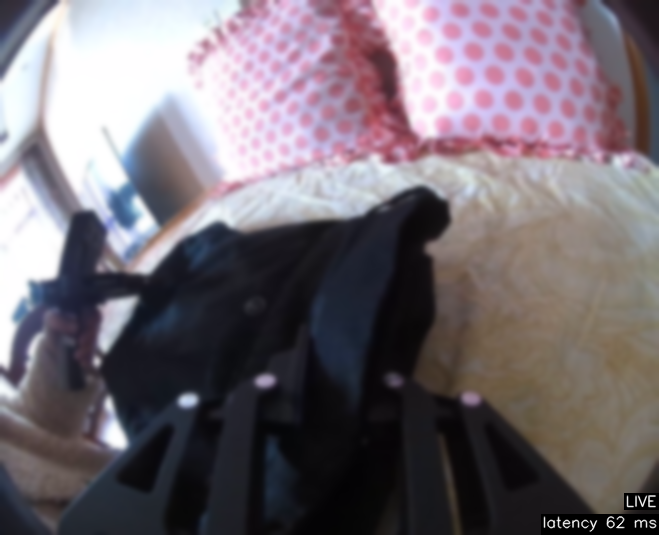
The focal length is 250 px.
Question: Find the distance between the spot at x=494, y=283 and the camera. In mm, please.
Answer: 153

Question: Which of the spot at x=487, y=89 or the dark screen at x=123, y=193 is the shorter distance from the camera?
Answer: spot at x=487, y=89

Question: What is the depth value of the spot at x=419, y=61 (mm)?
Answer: 282

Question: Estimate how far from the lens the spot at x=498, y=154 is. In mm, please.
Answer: 287

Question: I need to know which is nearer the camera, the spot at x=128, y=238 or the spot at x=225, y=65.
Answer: spot at x=225, y=65

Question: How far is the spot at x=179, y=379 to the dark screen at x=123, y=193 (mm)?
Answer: 3308

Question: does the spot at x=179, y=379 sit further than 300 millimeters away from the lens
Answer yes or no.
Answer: no

